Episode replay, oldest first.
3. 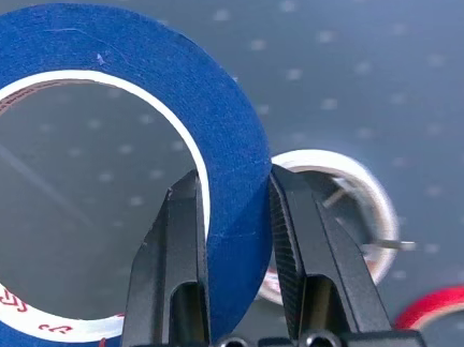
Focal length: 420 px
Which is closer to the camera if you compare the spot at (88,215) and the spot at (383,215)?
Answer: The spot at (383,215).
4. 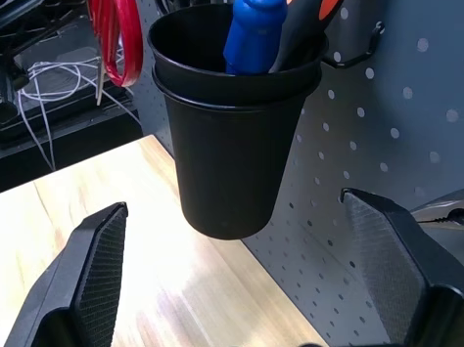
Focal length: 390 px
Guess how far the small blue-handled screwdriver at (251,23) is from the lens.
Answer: Around 6.6 inches.
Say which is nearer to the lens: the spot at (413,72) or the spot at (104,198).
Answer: The spot at (413,72).
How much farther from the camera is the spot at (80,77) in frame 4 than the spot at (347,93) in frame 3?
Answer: 25.5 inches.
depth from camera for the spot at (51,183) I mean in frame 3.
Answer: Around 12.0 inches.
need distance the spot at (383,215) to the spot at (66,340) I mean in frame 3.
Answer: Around 7.8 inches.
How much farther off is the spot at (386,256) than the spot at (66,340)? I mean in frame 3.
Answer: Around 5.9 inches.
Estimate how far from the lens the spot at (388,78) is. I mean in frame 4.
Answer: Around 8.2 inches.
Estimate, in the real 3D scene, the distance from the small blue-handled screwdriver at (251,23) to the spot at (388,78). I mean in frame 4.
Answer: Around 3.4 inches.
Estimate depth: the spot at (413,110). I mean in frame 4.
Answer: Around 8.0 inches.
